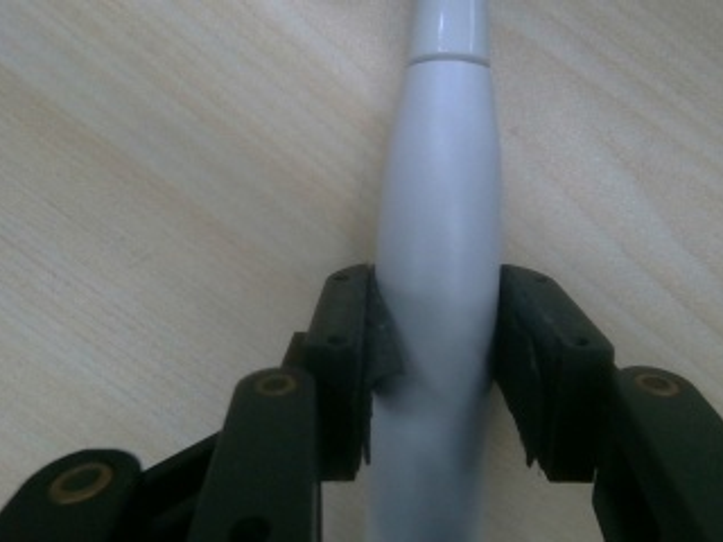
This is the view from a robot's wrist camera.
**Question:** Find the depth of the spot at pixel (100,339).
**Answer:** 0.125 m.

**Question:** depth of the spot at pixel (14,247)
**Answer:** 0.123 m.

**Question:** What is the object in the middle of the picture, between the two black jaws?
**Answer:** It is a smooth, white, rounded handle that narrows toward the top, and it looks like an electric toothbrush.

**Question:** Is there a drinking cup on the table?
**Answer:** No, there is no drinking cup in view.

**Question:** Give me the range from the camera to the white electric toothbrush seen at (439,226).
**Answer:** 0.080 m.

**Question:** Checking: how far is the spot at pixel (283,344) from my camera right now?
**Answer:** 0.121 m.

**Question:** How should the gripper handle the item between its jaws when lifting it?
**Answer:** Keep both jaws pressed evenly and firmly on its sides and lift slowly, because its smooth, rounded surface could slip or roll.

